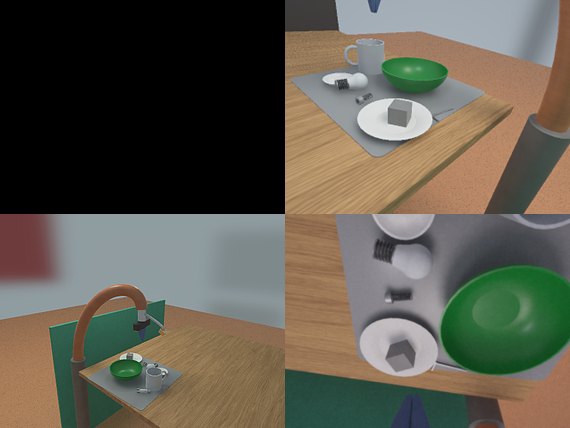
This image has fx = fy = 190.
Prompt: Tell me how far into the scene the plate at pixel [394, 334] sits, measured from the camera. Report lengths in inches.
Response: 13.2 inches

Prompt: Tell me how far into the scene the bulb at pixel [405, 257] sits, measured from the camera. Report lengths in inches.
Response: 8.8 inches

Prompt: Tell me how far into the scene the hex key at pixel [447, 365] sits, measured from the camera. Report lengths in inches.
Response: 14.6 inches

